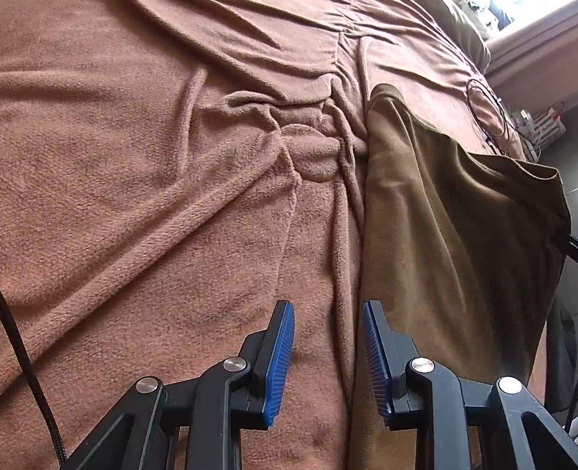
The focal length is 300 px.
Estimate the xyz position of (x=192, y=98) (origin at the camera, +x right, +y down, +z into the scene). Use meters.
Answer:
(-0.058, -0.079, 0.154)

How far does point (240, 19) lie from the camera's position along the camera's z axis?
0.203 m

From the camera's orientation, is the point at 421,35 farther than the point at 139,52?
Yes

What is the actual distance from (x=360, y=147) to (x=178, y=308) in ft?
0.591

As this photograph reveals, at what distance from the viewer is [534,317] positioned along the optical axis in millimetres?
185

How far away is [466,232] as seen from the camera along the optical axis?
21.3 cm

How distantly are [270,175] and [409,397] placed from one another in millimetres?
140

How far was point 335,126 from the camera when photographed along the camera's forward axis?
0.224 m

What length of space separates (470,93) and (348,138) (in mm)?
600

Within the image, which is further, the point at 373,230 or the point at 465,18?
the point at 465,18

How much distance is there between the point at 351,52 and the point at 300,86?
6.03 inches

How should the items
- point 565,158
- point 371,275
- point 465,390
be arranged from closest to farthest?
point 465,390, point 371,275, point 565,158

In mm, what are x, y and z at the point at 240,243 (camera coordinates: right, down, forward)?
(-25, 4, 150)

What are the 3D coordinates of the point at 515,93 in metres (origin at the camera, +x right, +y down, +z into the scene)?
(1.314, -0.850, 1.214)

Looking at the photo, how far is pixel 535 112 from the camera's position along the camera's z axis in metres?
1.229

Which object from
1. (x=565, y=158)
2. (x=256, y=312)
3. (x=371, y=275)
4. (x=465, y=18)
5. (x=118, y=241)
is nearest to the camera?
(x=118, y=241)

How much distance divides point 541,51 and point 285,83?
5.776 feet

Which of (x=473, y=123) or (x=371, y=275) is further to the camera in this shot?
(x=473, y=123)

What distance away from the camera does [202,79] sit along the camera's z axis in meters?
0.164

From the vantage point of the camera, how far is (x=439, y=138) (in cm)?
23.5

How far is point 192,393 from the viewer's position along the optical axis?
78mm

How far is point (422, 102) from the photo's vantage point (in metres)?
0.380

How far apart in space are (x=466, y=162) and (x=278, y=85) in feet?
0.568
